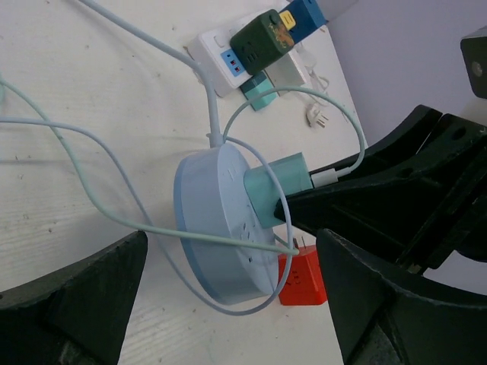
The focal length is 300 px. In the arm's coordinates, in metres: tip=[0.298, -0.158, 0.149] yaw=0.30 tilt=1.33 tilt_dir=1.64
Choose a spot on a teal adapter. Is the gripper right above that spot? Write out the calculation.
Teal adapter: pixel (290, 169)
Spot straight below the gripper: (231, 233)
Offset right in the picture: about 0.043 m
Offset up in the picture: about 0.047 m
Picture right, in the arm's axes = (cos(yaw), sin(yaw)) = (cos(0.30), sin(0.30)) = (0.955, 0.296)
Picture up, in the arm's axes = (-sin(yaw), cos(yaw)) = (-0.296, 0.955)
Move = offset right * picture right + offset up * picture up = 0.043 * (0.955, 0.296) + 0.047 * (-0.296, 0.955) = (0.027, 0.058) m
Target = tip + move = (0.298, -0.158) + (0.027, 0.058) = (0.325, -0.100) m
Distance to move = sqrt(0.027^2 + 0.058^2) = 0.064 m
Lined up (within 0.02 m)? 0.064 >= 0.02, so no
